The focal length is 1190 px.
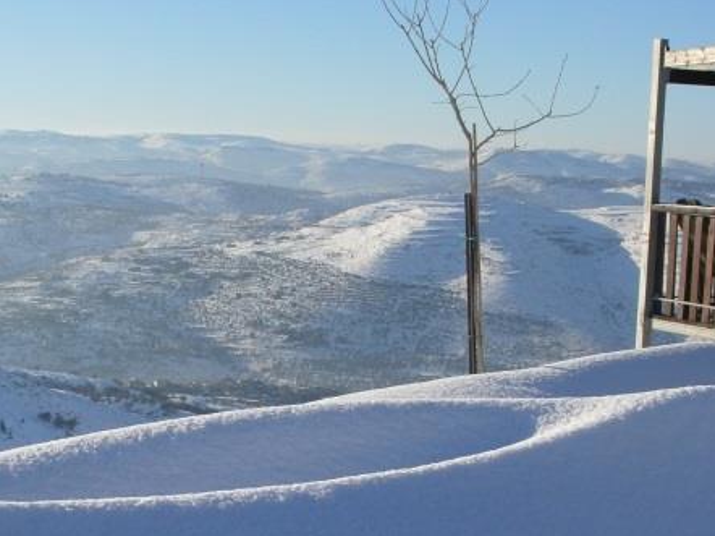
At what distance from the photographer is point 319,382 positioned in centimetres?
2804

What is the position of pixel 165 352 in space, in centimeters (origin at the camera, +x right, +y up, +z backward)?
(-524, -230, -3218)

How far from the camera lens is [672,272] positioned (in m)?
11.8

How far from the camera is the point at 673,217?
1176 centimetres

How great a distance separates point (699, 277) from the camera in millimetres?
11457

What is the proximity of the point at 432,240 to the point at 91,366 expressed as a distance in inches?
909

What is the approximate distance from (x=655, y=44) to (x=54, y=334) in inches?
1013

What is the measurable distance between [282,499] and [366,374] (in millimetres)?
25989

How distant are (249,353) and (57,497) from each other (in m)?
28.0

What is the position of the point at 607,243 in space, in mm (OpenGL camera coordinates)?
(11013, 1015, -52936)

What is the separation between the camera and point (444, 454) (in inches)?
185

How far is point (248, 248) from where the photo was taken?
53205mm

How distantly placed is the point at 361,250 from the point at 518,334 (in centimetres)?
1432

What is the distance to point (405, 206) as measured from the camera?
209 feet

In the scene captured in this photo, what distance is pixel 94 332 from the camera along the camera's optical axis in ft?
114

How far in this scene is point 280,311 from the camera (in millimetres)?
37884

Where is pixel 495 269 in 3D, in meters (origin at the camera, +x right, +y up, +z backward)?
(5.32, -0.10, -46.08)

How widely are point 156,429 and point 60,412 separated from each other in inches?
594
